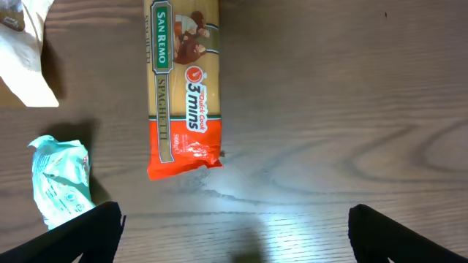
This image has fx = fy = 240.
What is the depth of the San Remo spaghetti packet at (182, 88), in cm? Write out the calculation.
Real span ≈ 8.1 cm
Edge pixels: (148, 89), (218, 88)
Span in pixels = √((218 − 148)² + (89 − 88)²) = 70 px
Depth = focal length × real span / span in pixels = 240 × 8.1 / 70 = 27.8 cm
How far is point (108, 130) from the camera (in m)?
0.303
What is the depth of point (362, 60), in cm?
29.9
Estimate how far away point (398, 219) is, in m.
0.317
